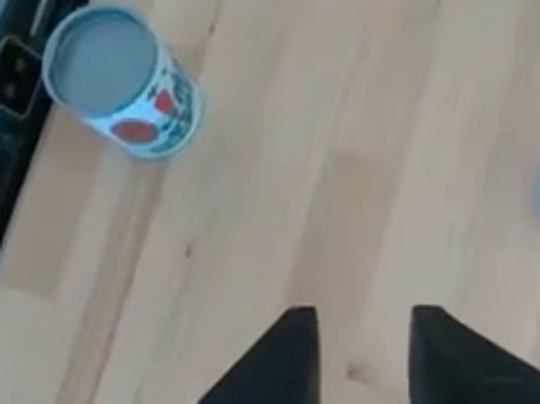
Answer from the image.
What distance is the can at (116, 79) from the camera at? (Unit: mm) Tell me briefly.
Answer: Roughly 408 millimetres from the viewpoint.
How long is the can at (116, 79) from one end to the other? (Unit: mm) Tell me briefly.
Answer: I'd guess 100 millimetres.
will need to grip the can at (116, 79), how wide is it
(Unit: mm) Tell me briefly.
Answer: 61 millimetres or so.
